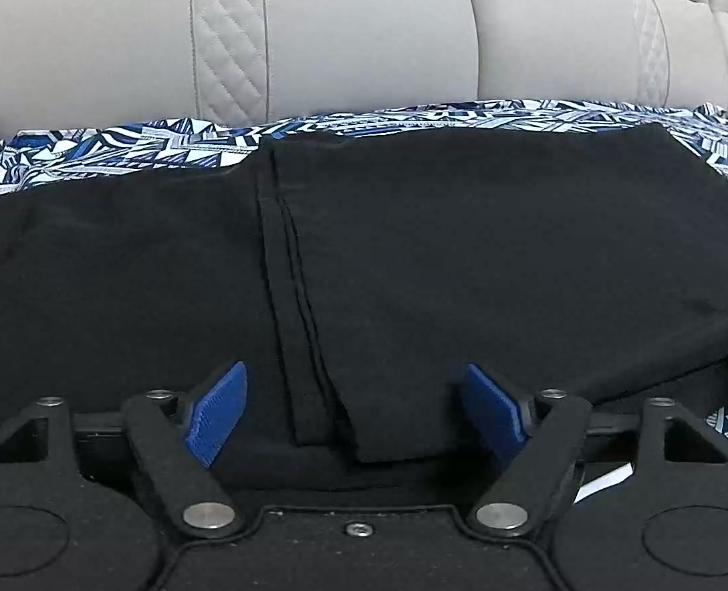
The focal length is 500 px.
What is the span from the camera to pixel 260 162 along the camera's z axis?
251 millimetres

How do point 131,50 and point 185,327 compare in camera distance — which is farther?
point 131,50

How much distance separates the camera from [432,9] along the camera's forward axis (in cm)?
55.5

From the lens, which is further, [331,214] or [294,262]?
[331,214]

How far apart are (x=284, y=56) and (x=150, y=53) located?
152 millimetres

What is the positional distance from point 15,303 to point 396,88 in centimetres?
51.3

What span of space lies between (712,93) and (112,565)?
1.07 m

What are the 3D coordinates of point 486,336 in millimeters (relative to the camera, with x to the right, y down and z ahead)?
(42, 15, 169)

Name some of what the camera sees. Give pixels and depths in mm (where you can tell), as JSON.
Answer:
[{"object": "blue-and-white patterned cover", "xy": [128, 151]}, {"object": "grey sofa backrest", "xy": [361, 31], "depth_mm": 527}]

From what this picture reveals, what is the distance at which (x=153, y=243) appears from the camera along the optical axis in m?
0.20

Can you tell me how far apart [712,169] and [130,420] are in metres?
0.39

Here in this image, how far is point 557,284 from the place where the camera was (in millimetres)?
190

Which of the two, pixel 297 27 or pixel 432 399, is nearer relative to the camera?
pixel 432 399

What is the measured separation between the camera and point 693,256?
0.20 meters

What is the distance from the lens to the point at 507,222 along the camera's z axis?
0.22 metres

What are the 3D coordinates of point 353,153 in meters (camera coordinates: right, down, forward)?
(-0.006, -0.074, 0.254)

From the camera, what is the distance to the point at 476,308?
0.587ft

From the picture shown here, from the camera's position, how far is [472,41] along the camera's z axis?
59.2cm
